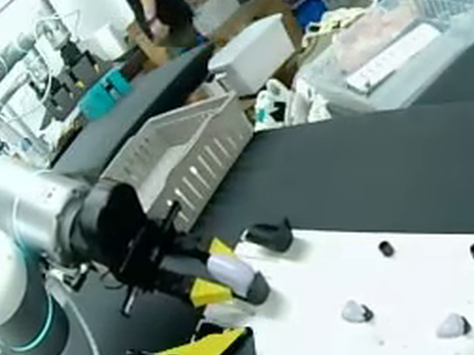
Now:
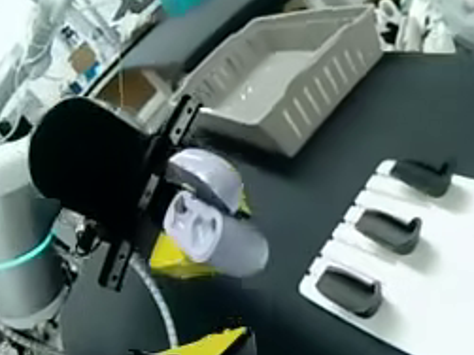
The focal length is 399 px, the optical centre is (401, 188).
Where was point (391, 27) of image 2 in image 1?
[279, 105]
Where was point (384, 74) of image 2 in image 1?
[252, 152]
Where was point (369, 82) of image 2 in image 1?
[241, 161]
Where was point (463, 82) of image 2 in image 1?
[317, 145]
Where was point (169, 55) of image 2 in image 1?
[90, 160]
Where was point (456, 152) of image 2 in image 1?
[301, 209]
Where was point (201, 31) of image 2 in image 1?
[115, 134]
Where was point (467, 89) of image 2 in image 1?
[314, 153]
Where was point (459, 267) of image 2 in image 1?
[301, 307]
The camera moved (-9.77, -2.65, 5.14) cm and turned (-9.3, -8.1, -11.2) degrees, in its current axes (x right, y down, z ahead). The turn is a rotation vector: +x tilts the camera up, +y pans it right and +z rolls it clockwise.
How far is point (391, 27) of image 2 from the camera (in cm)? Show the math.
Match in image 1: (279, 105)
Lens distortion: too large to triangulate
Estimated depth: about 99.2 cm
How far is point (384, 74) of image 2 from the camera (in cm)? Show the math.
Match in image 1: (252, 152)
Lens distortion: too large to triangulate
Estimated depth: about 53.3 cm
